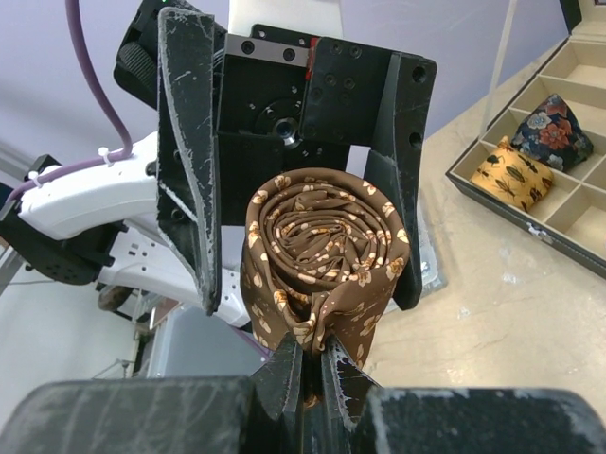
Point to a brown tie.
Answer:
[324,250]

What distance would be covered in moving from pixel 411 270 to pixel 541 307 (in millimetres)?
356

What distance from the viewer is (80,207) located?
39.3 centimetres

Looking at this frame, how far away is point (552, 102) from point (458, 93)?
23.4cm

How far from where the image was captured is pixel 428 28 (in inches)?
24.12

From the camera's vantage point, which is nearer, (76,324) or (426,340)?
(426,340)

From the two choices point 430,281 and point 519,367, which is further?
point 430,281

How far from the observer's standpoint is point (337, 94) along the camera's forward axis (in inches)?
8.01

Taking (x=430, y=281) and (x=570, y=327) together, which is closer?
(x=570, y=327)

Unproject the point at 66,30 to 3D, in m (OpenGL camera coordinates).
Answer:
(-0.331, 0.276, -0.590)

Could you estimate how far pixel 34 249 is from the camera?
1.428ft

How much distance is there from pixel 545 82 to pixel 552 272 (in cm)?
27.3

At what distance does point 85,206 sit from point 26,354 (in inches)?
88.39

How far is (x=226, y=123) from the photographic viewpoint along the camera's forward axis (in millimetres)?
199

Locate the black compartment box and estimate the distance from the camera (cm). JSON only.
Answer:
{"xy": [575, 218], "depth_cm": 45.1}

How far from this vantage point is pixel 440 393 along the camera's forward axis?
32 millimetres

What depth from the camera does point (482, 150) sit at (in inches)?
22.24

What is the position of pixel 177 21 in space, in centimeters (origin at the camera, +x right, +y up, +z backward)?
(-5.0, 8.2, -16.6)

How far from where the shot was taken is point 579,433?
29mm
